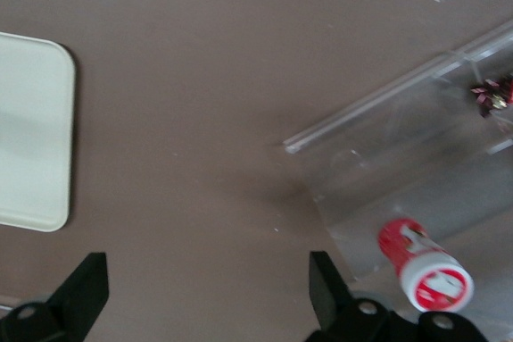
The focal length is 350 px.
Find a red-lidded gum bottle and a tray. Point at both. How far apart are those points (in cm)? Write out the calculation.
Red-lidded gum bottle: pixel (424, 264), depth ≈ 29.7 cm
Tray: pixel (14, 172), depth ≈ 47.4 cm
Offset in the image plane ≈ 47.4 cm
Depth offset = 47.4 - 29.7 = 17.7 cm
Total distance = sqrt(offset in the image plane^2 + depth offset^2) = sqrt(47.4^2 + 17.7^2) = 50.6 cm
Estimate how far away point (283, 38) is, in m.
0.413
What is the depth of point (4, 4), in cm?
41.7
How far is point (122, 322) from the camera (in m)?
0.537
